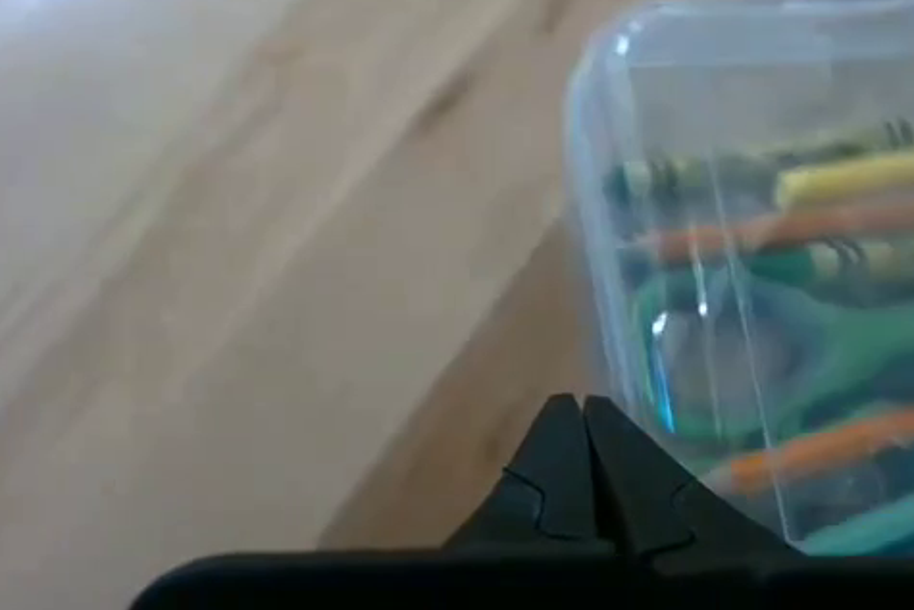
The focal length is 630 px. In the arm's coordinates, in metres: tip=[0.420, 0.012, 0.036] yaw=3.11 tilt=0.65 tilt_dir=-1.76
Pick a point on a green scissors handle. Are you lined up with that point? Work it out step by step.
Green scissors handle: pixel (820, 347)
Going straight down, the gripper lands at: (557, 453)
Offset right in the picture ≈ 0.067 m
Offset up in the picture ≈ 0.027 m
Picture right, in the arm's axes = (cos(yaw), sin(yaw)) = (cos(3.11), sin(3.11)) = (-1.000, 0.032)
Picture up, in the arm's axes = (-sin(yaw), cos(yaw)) = (-0.032, -1.000)
Move = offset right × picture right + offset up × picture up = 0.067 × (-1.000, 0.032) + 0.027 × (-0.032, -1.000) = (-0.068, -0.025) m
Goal = tip + move = (0.420, 0.012) + (-0.068, -0.025) = (0.352, -0.013) m
Length of the move = √((-0.068)² + (-0.025)²) = 0.072 m
Lined up (within 0.02 m)? 0.072 ≥ 0.02, so no
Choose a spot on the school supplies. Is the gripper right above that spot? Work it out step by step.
School supplies: pixel (878, 337)
Going straight down, the gripper lands at: (557, 453)
Offset right in the picture ≈ 0.086 m
Offset up in the picture ≈ 0.031 m
Picture right, in the arm's axes = (cos(yaw), sin(yaw)) = (cos(3.11), sin(3.11)) = (-1.000, 0.032)
Picture up, in the arm's axes = (-sin(yaw), cos(yaw)) = (-0.032, -1.000)
Move = offset right × picture right + offset up × picture up = 0.086 × (-1.000, 0.032) + 0.031 × (-0.032, -1.000) = (-0.087, -0.028) m
Goal = tip + move = (0.420, 0.012) + (-0.087, -0.028) = (0.333, -0.016) m
Length of the move = √((-0.087)² + (-0.028)²) = 0.091 m
Lined up (within 0.02 m)? 0.091 ≥ 0.02, so no
